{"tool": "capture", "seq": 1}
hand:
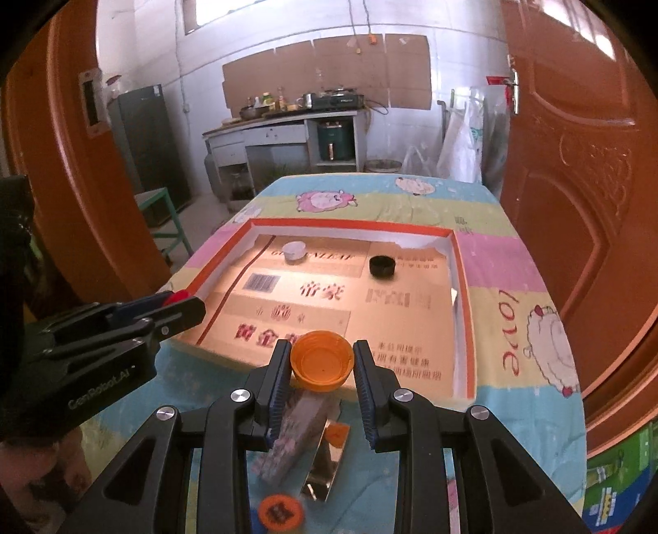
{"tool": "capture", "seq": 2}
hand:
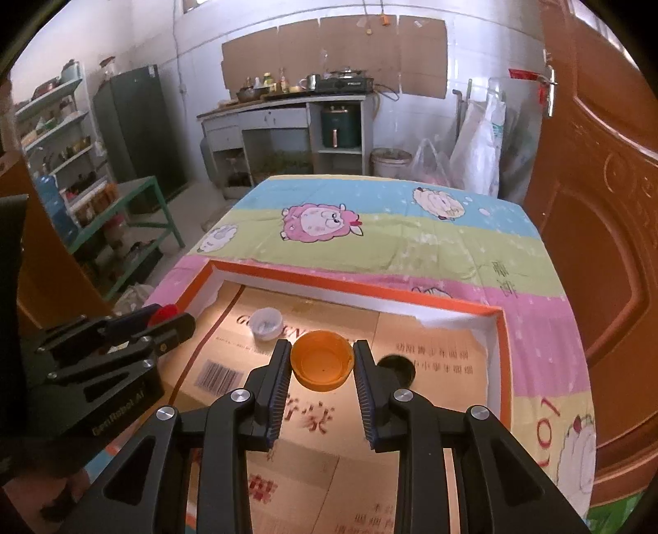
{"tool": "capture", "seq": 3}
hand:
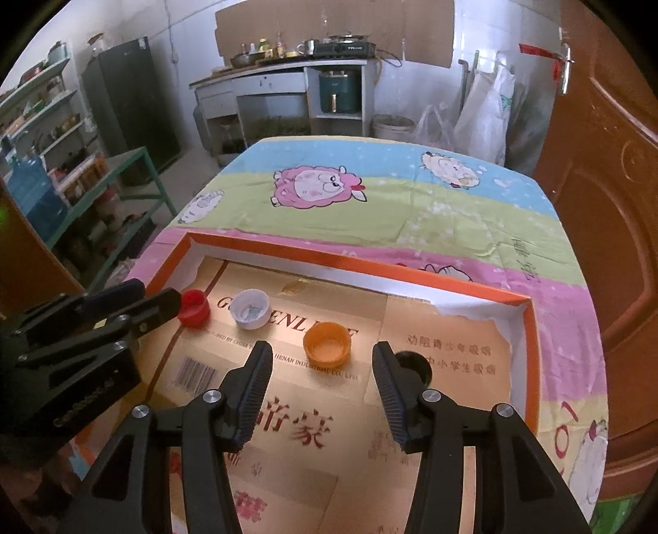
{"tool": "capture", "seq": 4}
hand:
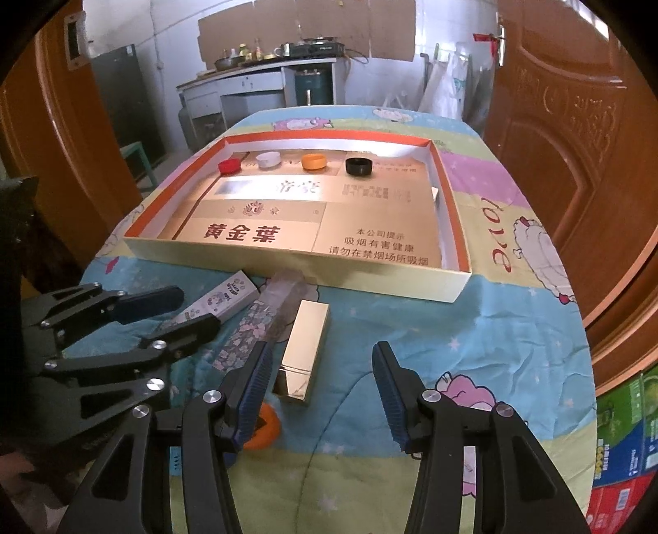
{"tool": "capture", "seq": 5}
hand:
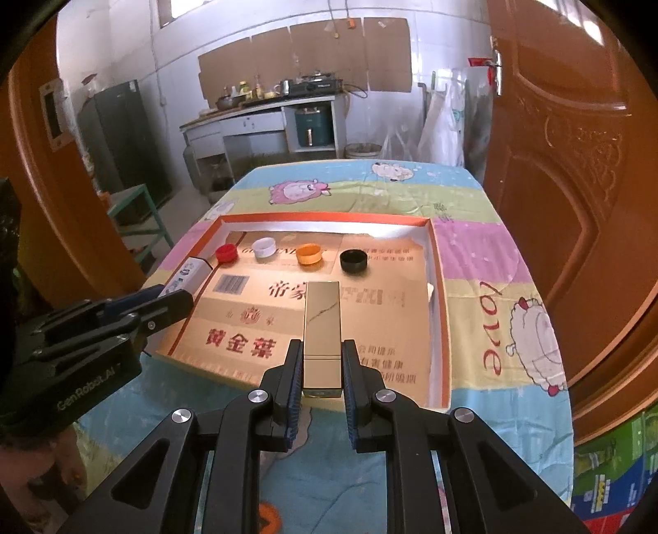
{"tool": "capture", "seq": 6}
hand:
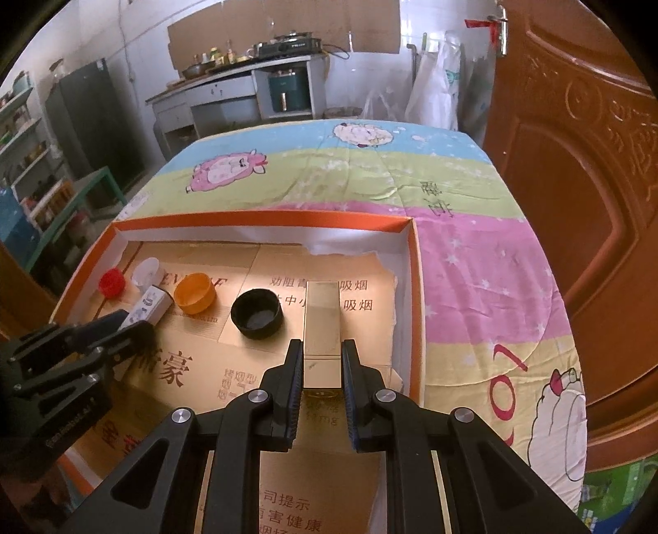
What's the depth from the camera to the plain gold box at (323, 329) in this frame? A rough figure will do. About 122 mm.
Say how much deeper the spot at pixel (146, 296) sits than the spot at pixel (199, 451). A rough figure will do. About 97 mm.
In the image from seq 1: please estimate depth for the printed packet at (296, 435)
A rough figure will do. About 154 mm.
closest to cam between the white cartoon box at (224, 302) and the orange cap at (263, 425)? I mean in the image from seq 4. The orange cap.
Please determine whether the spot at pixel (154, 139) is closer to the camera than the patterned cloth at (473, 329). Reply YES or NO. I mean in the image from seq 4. NO.
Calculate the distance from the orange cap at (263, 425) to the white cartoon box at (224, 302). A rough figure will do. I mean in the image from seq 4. About 88 mm.
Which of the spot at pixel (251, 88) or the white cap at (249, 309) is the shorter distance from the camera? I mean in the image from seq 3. The white cap at (249, 309).
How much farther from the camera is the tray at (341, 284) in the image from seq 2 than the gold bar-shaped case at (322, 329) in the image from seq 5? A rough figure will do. 106 mm.
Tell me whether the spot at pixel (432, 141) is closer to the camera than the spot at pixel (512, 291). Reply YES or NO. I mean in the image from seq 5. NO.
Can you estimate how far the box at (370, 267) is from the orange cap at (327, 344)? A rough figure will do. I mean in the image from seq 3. About 61 mm.
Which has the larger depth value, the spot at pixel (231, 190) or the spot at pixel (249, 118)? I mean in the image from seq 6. The spot at pixel (249, 118).
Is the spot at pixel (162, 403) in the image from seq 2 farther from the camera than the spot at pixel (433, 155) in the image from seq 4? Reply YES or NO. NO.
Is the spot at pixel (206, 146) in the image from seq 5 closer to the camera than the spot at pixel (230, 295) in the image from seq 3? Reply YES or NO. NO.
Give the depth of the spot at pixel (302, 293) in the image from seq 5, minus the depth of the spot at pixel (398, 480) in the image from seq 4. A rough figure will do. 159 mm.
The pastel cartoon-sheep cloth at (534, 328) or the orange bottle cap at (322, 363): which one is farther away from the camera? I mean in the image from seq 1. The pastel cartoon-sheep cloth.
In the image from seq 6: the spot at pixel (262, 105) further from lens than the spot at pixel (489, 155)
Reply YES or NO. YES.
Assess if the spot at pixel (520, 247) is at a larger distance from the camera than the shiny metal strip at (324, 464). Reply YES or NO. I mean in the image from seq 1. YES.
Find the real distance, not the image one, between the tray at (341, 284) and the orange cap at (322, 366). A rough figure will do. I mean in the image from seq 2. About 111 mm.
